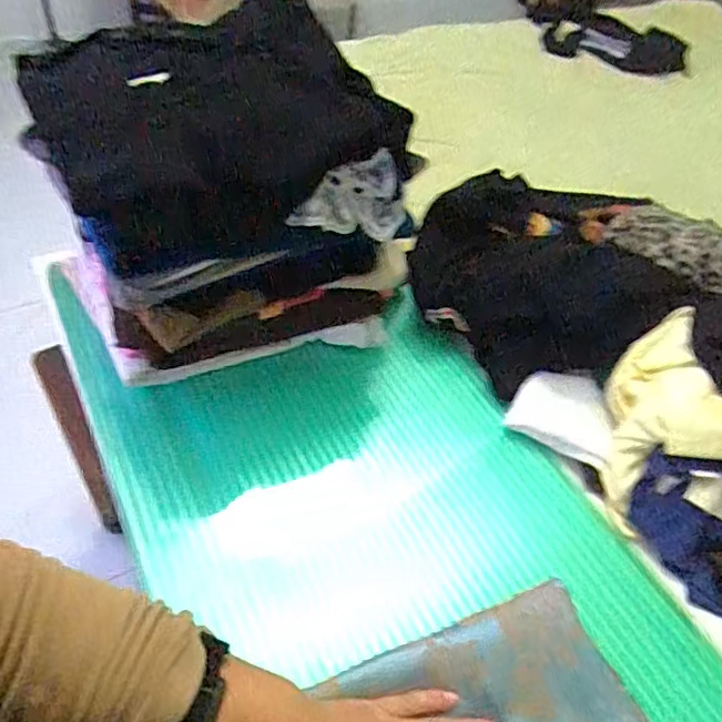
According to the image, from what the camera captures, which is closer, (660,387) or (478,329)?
(660,387)

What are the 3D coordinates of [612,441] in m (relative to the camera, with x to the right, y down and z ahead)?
(0.253, 0.081, 0.620)

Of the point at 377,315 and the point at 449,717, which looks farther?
the point at 377,315

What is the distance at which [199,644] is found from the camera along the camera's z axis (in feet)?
1.235

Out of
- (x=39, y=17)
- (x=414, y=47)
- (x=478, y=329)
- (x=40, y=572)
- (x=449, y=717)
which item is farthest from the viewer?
(x=39, y=17)

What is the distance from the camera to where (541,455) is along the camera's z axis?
652 mm

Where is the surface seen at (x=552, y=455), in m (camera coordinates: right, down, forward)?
(0.201, 0.099, 0.645)

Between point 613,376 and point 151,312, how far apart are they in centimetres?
47.2

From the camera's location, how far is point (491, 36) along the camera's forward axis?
4.816 ft

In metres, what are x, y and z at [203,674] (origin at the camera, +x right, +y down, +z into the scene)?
(-0.095, 0.190, 0.371)

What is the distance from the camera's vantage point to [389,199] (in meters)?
0.597

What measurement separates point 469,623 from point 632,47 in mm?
1444

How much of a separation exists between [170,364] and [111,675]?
13.32 inches

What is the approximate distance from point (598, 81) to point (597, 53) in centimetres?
6.6

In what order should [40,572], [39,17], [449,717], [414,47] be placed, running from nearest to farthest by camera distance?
[40,572], [449,717], [414,47], [39,17]

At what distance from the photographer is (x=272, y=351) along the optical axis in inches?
28.13

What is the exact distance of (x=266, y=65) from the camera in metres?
0.572

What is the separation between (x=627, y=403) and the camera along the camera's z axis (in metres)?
0.636

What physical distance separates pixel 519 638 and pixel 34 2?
1.727 meters

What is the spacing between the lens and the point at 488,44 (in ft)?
4.761

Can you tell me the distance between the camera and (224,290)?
60.5 centimetres

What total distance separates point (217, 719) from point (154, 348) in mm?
349
